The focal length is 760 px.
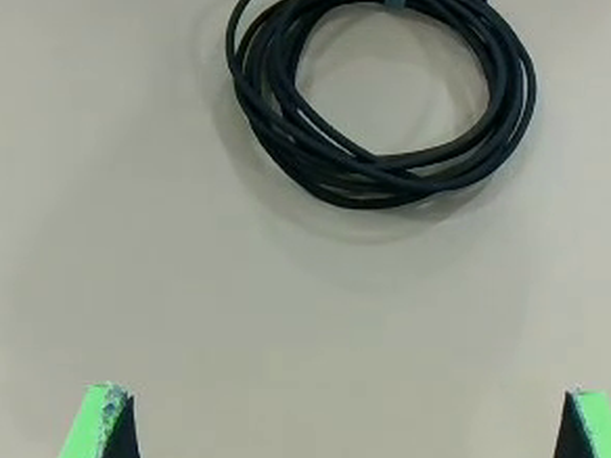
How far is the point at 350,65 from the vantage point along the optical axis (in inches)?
14.26

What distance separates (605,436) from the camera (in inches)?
4.48

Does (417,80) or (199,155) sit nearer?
(199,155)

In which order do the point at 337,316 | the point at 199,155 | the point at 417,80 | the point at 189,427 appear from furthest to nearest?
the point at 417,80 → the point at 199,155 → the point at 337,316 → the point at 189,427

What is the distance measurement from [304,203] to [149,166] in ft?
0.233

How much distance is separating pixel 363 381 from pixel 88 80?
18.9 centimetres

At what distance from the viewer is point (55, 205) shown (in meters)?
0.320

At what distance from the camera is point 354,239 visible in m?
0.325

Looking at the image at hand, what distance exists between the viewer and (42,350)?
0.966 ft

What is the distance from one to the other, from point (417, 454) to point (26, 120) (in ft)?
0.752

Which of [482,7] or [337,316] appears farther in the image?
[482,7]

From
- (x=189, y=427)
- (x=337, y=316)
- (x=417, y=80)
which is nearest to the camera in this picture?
(x=189, y=427)

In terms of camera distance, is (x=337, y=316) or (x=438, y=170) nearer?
(x=337, y=316)

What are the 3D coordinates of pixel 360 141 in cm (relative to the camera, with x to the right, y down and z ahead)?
(2.5, -4.0, 34.6)

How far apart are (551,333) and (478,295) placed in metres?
0.037

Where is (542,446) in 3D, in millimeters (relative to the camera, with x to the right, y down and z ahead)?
(98, 91, 295)

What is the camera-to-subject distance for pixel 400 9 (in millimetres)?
380

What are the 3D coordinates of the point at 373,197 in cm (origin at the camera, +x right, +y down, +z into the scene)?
(2.9, -1.4, 32.7)

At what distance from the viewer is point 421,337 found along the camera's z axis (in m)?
0.310

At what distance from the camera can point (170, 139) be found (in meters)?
0.338

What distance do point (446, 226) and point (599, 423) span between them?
0.217 m

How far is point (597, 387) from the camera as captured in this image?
0.306m

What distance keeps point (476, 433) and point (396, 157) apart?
12.1 centimetres
